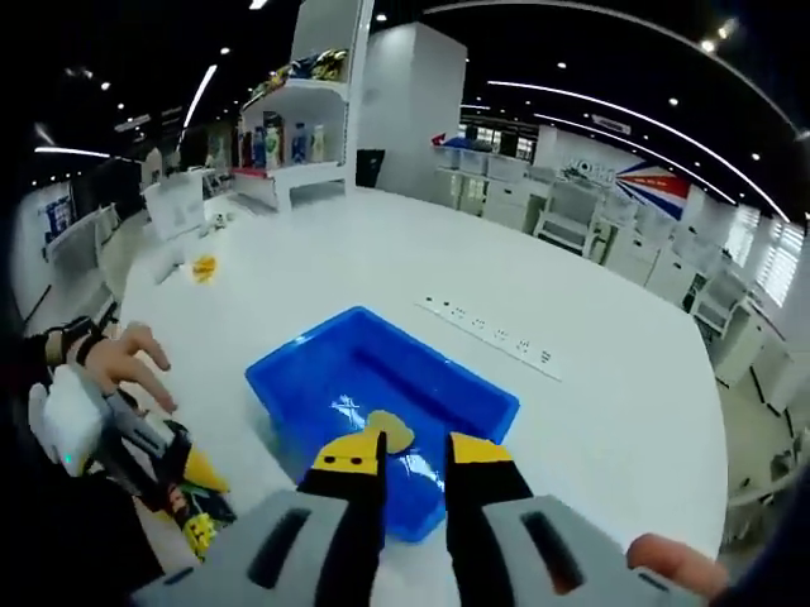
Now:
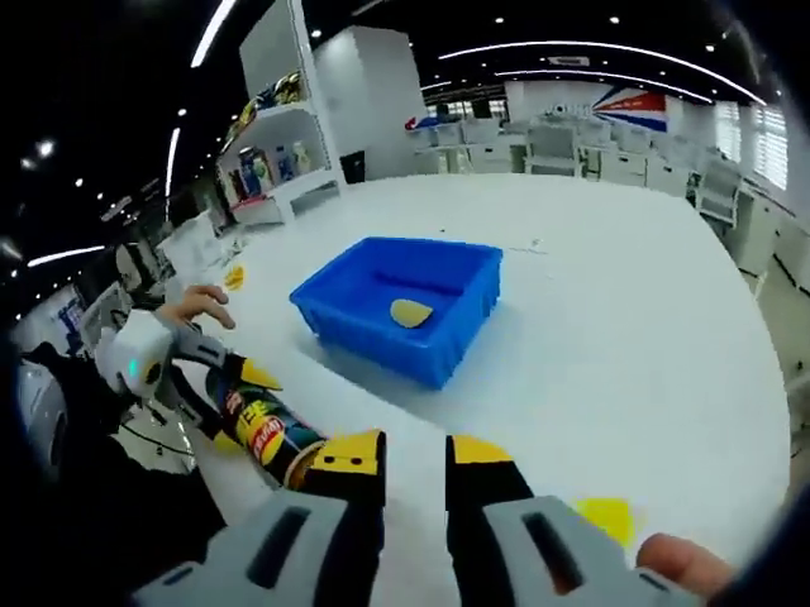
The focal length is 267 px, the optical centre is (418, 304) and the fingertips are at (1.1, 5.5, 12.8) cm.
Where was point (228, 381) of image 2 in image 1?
[169, 475]
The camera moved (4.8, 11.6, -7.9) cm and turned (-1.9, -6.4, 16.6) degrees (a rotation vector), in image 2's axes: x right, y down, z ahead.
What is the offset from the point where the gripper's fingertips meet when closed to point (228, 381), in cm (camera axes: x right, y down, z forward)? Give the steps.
In image 1: (169, 475)
Lens distortion: too large to triangulate
Depth ≈ 22.6 cm
Right of the camera ≈ -20.5 cm
Down from the camera ≈ 8.3 cm
Offset = (right, down, depth) − fingertips = (-20.5, 8.3, 22.6) − (1.1, 5.5, 12.8) = (-21.6, 2.8, 9.8) cm
Between the fingers? no
